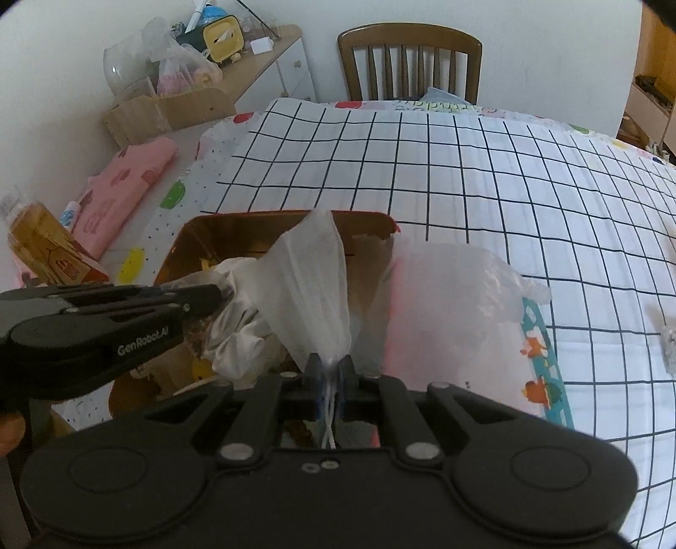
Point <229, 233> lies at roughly 26.8 cm from the camera.
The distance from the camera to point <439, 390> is 8.4 cm.
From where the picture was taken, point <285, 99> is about 41.8 cm away.
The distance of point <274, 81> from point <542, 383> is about 81.9 cm.
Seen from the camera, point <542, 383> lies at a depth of 16.8 cm.
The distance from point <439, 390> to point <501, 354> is 13.1 cm.
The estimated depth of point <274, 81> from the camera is 66.2 cm.
